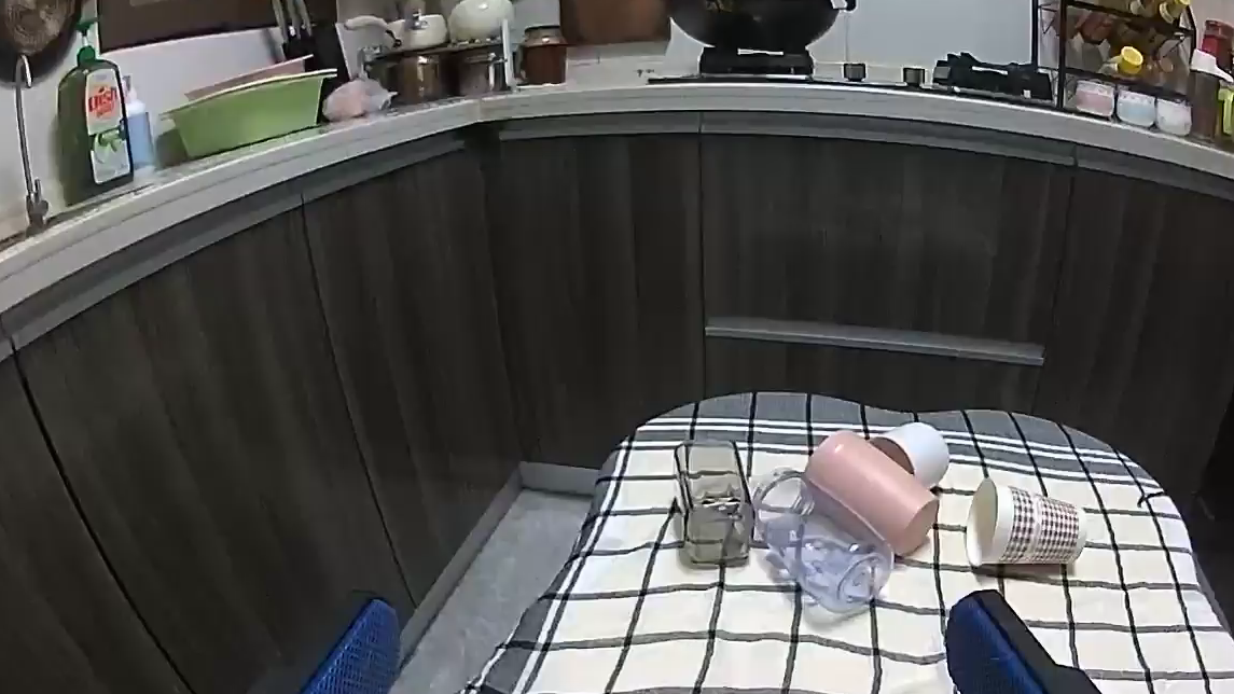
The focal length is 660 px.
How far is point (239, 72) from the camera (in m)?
1.029
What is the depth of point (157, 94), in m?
0.837
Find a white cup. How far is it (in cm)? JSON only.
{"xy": [1012, 525], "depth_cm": 47.1}
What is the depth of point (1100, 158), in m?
0.817
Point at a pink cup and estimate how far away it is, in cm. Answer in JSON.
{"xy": [850, 472], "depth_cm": 53.3}
